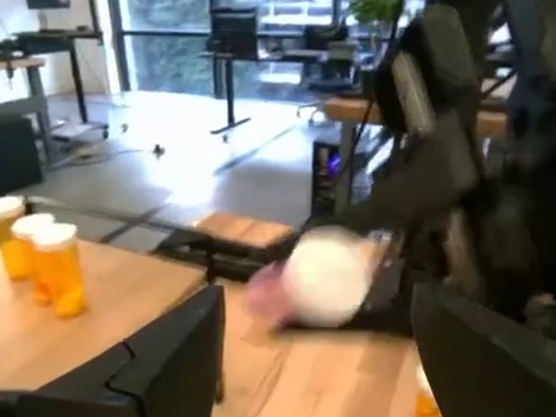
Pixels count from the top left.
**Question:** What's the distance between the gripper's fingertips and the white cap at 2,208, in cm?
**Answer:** 31.0 cm

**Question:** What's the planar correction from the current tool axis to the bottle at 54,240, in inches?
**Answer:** Left 6.0 in / down 2.0 in

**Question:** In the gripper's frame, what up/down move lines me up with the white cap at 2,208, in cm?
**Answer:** Down 4.6 cm

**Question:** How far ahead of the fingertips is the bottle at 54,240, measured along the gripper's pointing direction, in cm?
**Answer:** 16.9 cm

